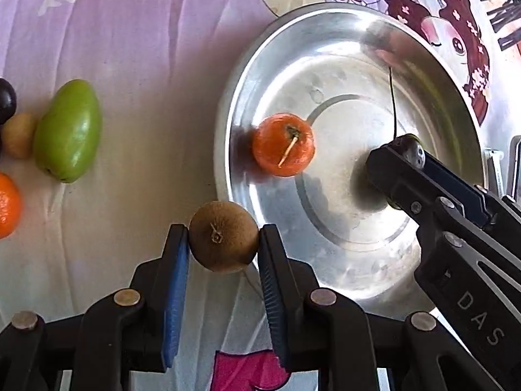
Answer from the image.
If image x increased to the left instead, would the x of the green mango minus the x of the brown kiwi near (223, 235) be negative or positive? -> positive
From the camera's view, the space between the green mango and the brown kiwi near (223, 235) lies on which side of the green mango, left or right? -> right
